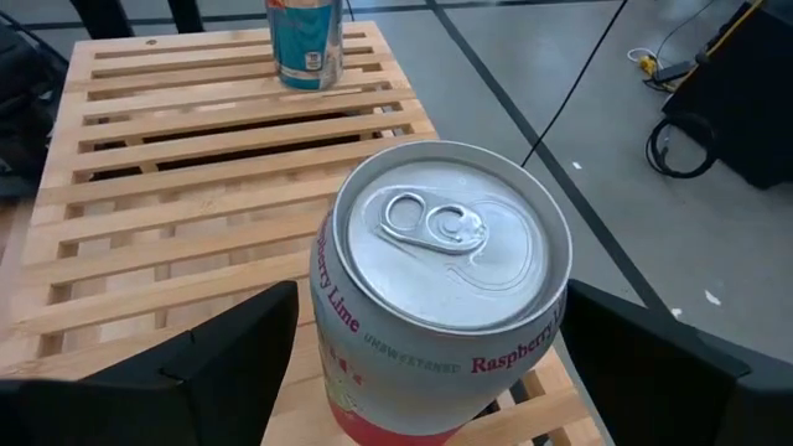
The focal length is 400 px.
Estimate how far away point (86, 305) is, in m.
0.20
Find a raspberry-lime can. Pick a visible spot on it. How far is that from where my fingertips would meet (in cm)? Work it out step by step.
Where the fingertips would meet: pixel (432, 292), depth ~ 10.9 cm
Raspberry-lime can: pixel (441, 291), depth ~ 7.7 cm
Forward = object depth - fingertip depth = 7.7 - 10.9 = -3.2 cm
Right of the fingertips ~ -0.1 cm
Down from the fingertips ~ -0.6 cm
Straight-line distance = sqrt(forward**2 + right**2 + down**2) = sqrt((-3.2)**2 + (-0.1)**2 + (-0.6)**2) = 3.3 cm
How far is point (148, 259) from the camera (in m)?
0.21
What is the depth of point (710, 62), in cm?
176.4
